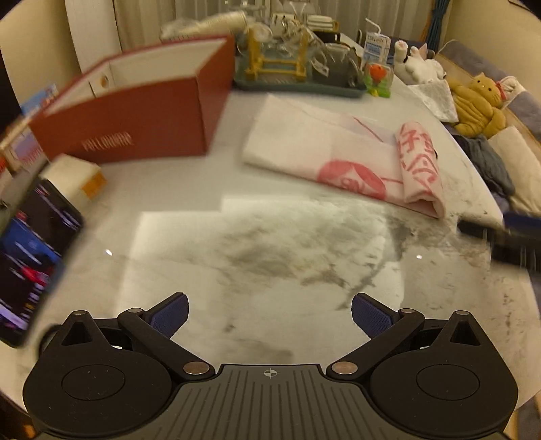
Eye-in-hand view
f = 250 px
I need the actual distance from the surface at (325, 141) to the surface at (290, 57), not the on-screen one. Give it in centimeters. Close to 30.7 cm.
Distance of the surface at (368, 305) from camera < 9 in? yes
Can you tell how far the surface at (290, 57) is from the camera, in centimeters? That's 46.0 cm.
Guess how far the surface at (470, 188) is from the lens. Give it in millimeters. Roughly 287 mm.
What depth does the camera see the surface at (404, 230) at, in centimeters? 23.8 cm or so.
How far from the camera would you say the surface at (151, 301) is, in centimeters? 18.6 cm, roughly.
